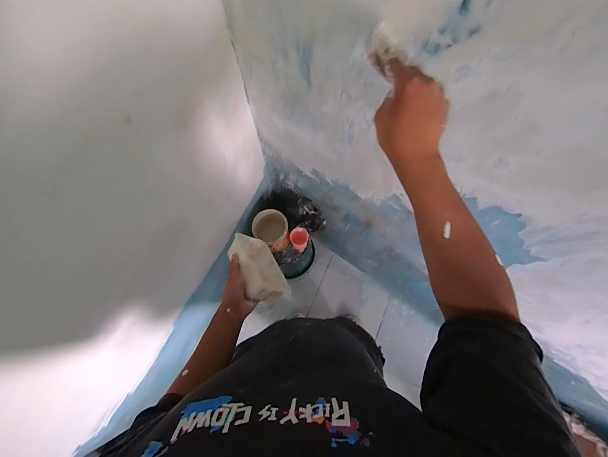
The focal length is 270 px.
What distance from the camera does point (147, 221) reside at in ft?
2.078

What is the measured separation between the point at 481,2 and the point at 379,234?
29.79 inches

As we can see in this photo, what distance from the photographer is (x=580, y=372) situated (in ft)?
2.884

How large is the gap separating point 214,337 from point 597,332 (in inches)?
36.07

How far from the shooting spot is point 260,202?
4.210ft

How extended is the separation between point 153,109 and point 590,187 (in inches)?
29.80

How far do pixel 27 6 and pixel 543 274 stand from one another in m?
0.969

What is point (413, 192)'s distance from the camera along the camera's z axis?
0.334m

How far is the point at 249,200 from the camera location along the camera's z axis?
44.61 inches

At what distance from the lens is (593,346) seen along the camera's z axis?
71.4cm

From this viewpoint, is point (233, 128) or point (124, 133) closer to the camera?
point (124, 133)

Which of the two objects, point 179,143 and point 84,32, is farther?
point 179,143

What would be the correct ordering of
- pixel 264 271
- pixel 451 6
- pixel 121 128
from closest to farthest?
pixel 451 6 → pixel 121 128 → pixel 264 271

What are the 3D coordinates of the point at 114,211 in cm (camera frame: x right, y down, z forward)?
(-39.4, -3.5, 55.3)

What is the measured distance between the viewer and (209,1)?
20.56 inches

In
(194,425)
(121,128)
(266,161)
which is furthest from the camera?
(266,161)

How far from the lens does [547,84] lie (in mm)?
319

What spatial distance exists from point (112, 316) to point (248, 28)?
72.8cm

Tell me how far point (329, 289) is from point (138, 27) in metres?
1.396

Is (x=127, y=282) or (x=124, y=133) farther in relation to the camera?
(x=127, y=282)

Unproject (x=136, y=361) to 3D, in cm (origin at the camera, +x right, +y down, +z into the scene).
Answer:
(-48.8, 38.6, 77.4)

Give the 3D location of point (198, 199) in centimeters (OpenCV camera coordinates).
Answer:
(-30.6, -8.3, 77.1)

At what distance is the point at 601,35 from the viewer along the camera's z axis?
26.1 centimetres
